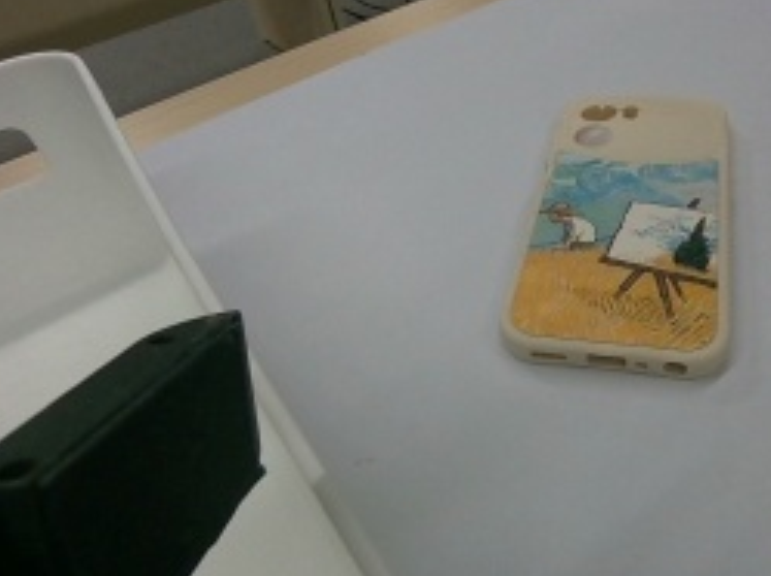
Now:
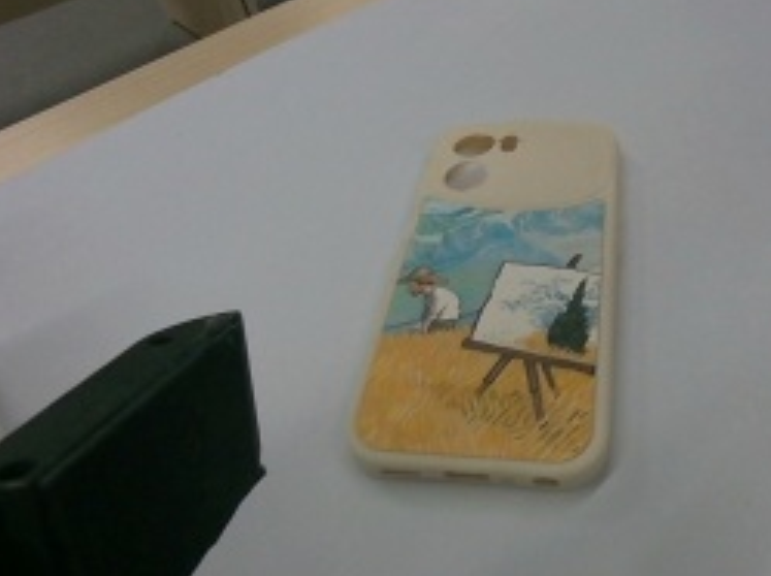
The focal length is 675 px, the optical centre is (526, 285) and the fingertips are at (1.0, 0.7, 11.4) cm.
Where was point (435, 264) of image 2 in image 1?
[571, 201]
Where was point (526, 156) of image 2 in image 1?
[646, 123]
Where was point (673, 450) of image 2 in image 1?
out of view
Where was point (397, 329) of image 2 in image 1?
[542, 247]
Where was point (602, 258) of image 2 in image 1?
[718, 203]
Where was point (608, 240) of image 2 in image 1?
[722, 189]
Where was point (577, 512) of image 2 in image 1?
[701, 396]
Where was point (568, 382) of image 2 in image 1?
[693, 292]
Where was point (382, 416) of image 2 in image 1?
[532, 310]
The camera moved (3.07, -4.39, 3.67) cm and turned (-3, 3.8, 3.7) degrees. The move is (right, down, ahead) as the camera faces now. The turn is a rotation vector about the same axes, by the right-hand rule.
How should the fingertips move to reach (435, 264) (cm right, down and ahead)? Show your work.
Match in image 1: (571, 201)
Lens distortion: small
Corrected for the turn = (571, 201) rotated by (3, -3.8, -3.7) degrees = (520, 164)
Disparity in y = 164 - 264 = -100 px
Pixels from centre = 164 - 285 = -121 px
Depth = (focal length * move down - pixels from centre * move ahead) / disparity = (675 * (-4.39) - (-121) * 3.67) / (-100) = (-2963.25 - (-444.07)) / (-100) = -2519.18 / (-100) = 25.2 cm
Right of the camera = (x - centre x) * depth / focal length = (435 - 526) * 25.2 / 675 = -3.4 cm
Down from the camera = (y - centre y) * depth / focal length = (264 - 285) * 25.2 / 675 = -0.8 cm
From the fingertips = (right, down, depth) - fingertips = (-3.4, -0.8, 25.2) - (1.0, 0.7, 11.4) = (-4.4, -1.5, 13.8) cm
Would the fingertips close on that exact spot? no
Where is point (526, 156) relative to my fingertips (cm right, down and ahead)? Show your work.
Match in image 1: (646, 123)
Lens distortion: small
Corrected for the turn = (646, 123) rotated by (3, -3.8, -3.7) degrees = (590, 81)
Disparity in y = 81 - 156 = -75 px
Pixels from centre = 81 - 285 = -204 px
Depth = (focal length * move down - pixels from centre * move ahead) / disparity = (675 * (-4.39) - (-204) * 3.67) / (-75) = (-2963.25 - (-748.68)) / (-75) = -2214.57 / (-75) = 29.5 cm
Right of the camera = (x - centre x) * depth / focal length = (526 - 526) * 29.5 / 675 = 0.0 cm
Down from the camera = (y - centre y) * depth / focal length = (156 - 285) * 29.5 / 675 = -5.6 cm
From the fingertips = (right, down, depth) - fingertips = (0.0, -5.6, 29.5) - (1.0, 0.7, 11.4) = (-1.0, -6.3, 18.1) cm
Would the fingertips close on that exact spot? no
